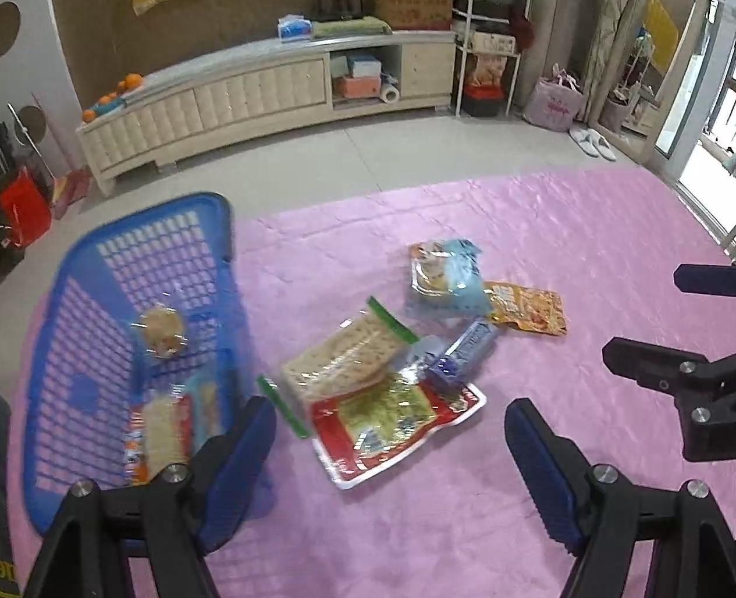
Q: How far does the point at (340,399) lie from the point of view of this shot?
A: About 11.0 inches
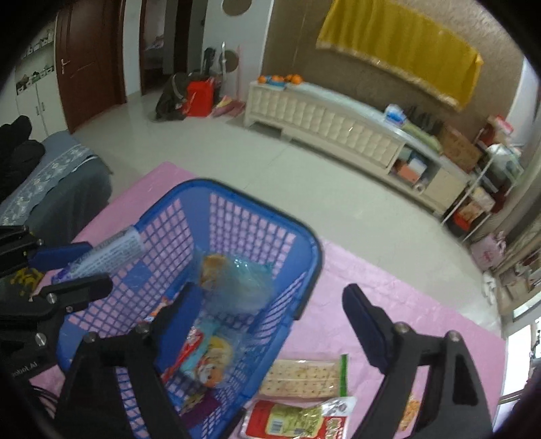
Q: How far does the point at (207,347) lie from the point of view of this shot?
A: About 7.6 inches
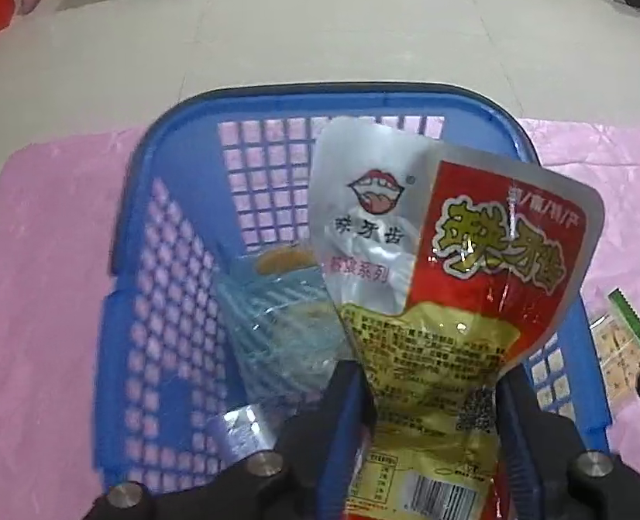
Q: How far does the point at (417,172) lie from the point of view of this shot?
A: About 4.2 inches
